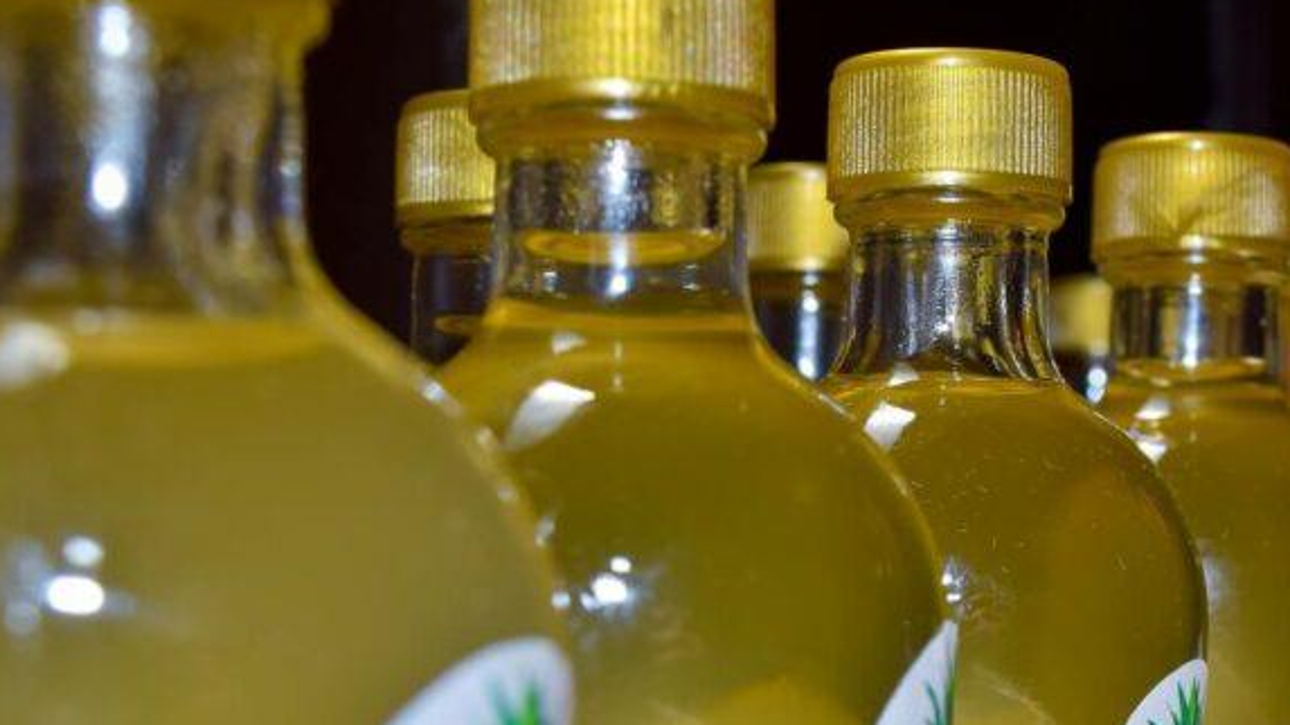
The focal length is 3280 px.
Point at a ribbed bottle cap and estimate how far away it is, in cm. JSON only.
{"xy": [622, 21], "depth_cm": 31.7}
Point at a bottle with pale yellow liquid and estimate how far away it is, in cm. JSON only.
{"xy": [708, 663], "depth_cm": 32.7}
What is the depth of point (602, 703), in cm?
32.6
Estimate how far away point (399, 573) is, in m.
0.280
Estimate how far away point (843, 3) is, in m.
0.638
